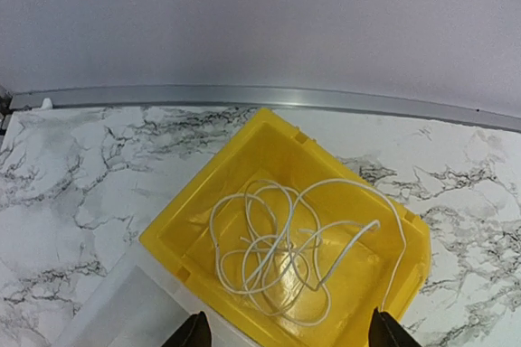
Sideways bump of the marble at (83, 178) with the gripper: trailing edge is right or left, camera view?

right

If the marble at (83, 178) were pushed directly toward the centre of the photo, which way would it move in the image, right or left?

right

